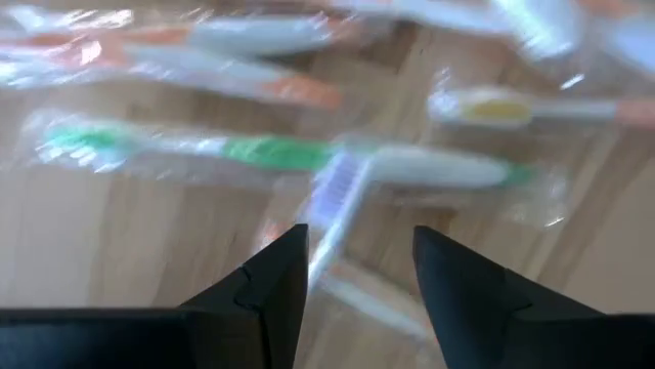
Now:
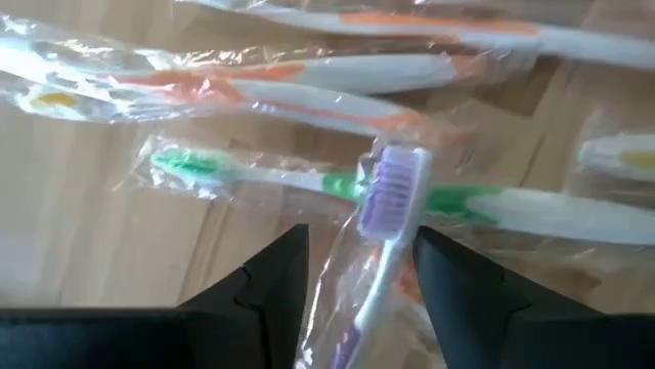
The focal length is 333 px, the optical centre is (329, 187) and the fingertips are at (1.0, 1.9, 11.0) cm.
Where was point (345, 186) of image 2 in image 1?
[244, 151]
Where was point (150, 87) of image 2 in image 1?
[31, 49]
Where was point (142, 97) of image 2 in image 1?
[23, 60]
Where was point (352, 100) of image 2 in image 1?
[244, 64]
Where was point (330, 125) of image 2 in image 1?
[224, 89]
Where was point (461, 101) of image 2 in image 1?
[338, 62]
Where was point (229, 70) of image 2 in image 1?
[117, 31]
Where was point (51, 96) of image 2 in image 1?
out of view
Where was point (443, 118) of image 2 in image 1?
[324, 78]
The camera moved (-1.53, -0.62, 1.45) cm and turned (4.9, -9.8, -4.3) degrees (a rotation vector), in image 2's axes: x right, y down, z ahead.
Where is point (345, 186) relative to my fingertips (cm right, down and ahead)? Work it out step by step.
Match in image 1: (244, 151)
Lens distortion: small
With the camera's turn undone = (244, 151) rotated by (-4.9, 9.8, 4.3) degrees = (305, 176)
Shift in x = 305 - 345 = -40 px
Pixels from centre = 305 - 329 = -24 px
Depth = (focal length · move right - pixels from centre · move ahead) / shift = (333 · (-1.53) - (-24) · 1.45) / (-40) = (-509.49 - (-34.8)) / (-40) = -474.69 / (-40) = 11.9 cm
Right of the camera = (x - centre x) · depth / focal length = (345 - 329) · 11.9 / 333 = 0.6 cm
Down from the camera = (y - centre y) · depth / focal length = (186 - 187) · 11.9 / 333 = 0.0 cm
From the fingertips = (right, down, depth) - fingertips = (0.6, 0.0, 11.9) - (1.0, 1.9, 11.0) = (-0.4, -1.9, 0.9) cm
Between the fingers? maybe
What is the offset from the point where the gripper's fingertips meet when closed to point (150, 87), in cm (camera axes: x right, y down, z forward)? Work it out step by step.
Match in image 1: (31, 49)
Lens distortion: small, but the parallax is too slight for a reliable depth
Depth by eye ≈ 12.0 cm
Right of the camera = (x - centre x) · depth / focal length = (150 - 329) · 12.0 / 333 = -6.5 cm
Down from the camera = (y - centre y) · depth / focal length = (87 - 187) · 12.0 / 333 = -3.6 cm
From the fingertips = (right, down, depth) - fingertips = (-6.5, -3.6, 12.0) - (1.0, 1.9, 11.0) = (-7.5, -5.5, 1.0) cm
Between the fingers? no
